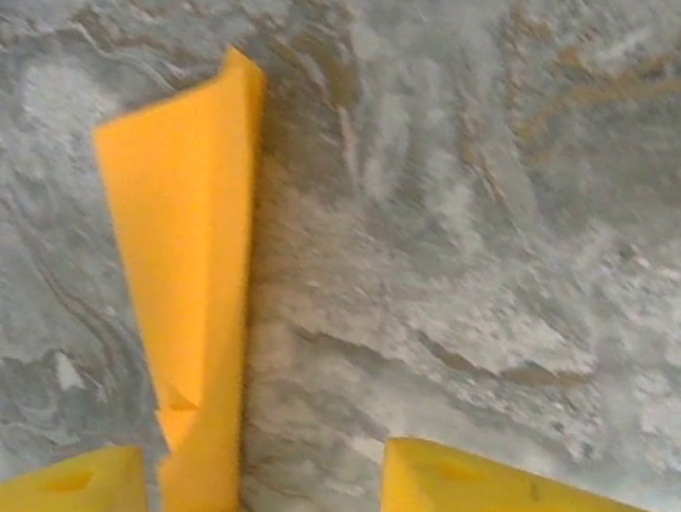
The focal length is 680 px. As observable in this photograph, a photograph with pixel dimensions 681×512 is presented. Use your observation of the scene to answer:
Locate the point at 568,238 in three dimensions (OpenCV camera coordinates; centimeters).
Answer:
(4.4, -0.4, 13.9)

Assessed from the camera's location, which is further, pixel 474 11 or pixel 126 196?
pixel 126 196

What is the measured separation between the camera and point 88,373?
27.9 centimetres

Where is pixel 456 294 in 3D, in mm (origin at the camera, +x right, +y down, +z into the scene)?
(26, 8, 158)

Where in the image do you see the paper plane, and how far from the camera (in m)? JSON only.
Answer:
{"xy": [187, 268], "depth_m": 0.211}

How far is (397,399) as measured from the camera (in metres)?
0.177

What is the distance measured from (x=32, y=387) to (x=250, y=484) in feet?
0.500

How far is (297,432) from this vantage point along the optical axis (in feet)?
0.672

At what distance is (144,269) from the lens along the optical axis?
22.8cm

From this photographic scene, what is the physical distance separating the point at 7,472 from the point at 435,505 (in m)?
0.367

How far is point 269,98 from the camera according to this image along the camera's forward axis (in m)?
0.177

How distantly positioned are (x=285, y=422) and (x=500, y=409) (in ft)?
0.237

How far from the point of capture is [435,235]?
15.7 centimetres

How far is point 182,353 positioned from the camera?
22.2 centimetres

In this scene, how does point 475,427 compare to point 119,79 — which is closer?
point 475,427

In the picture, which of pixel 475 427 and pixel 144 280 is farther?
pixel 144 280

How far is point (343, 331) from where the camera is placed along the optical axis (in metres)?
0.183

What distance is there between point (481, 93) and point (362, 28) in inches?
1.29
